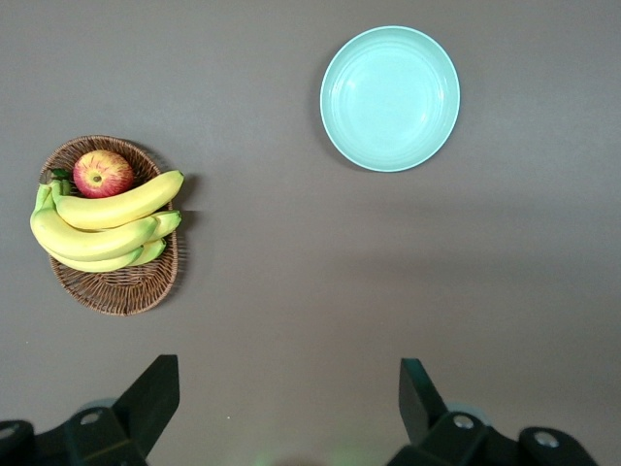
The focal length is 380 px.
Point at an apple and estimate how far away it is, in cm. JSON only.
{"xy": [102, 172], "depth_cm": 51.6}
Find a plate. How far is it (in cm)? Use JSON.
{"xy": [389, 102], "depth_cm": 55.3}
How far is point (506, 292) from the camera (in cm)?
61.3
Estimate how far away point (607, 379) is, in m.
0.640
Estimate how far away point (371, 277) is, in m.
0.611
